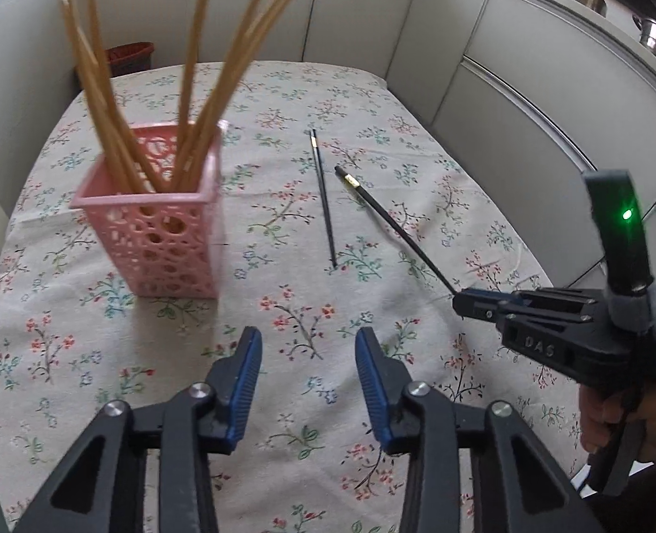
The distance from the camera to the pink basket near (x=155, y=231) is 13 cm.
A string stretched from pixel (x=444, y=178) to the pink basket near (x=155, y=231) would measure 33 cm.
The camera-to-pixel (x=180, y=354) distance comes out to 17 cm.
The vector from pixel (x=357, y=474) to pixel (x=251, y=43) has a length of 26 cm.
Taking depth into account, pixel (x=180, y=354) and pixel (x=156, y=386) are 3 cm apart.
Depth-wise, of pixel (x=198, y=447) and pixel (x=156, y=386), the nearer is pixel (x=198, y=447).
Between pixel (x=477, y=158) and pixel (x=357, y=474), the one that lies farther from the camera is pixel (x=477, y=158).
